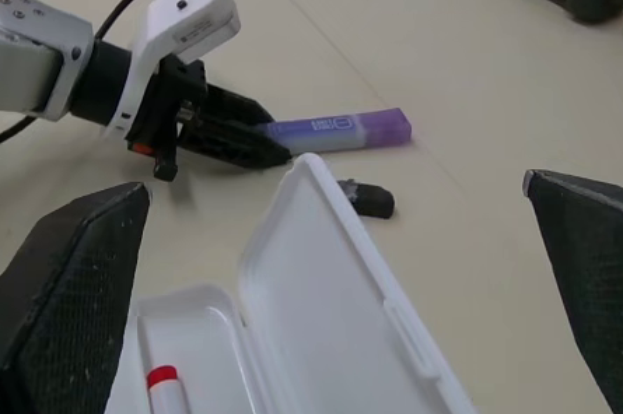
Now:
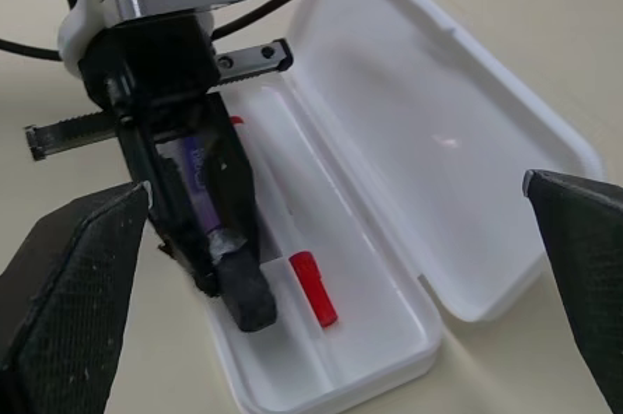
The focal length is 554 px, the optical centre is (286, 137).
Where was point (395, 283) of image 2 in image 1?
out of view
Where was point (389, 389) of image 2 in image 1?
out of view
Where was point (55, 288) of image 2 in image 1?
on the gripper
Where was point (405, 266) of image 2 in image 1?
out of view
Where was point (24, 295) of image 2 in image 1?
on the gripper
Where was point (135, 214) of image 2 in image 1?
on the gripper
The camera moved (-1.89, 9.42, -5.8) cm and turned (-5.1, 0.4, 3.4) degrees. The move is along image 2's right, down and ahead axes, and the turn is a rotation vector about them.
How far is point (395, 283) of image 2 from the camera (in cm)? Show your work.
In image 1: out of view, so can't triangulate
Depth ≈ 25.0 cm
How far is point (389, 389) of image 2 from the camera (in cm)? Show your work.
In image 1: out of view, so can't triangulate
Depth ≈ 22.1 cm
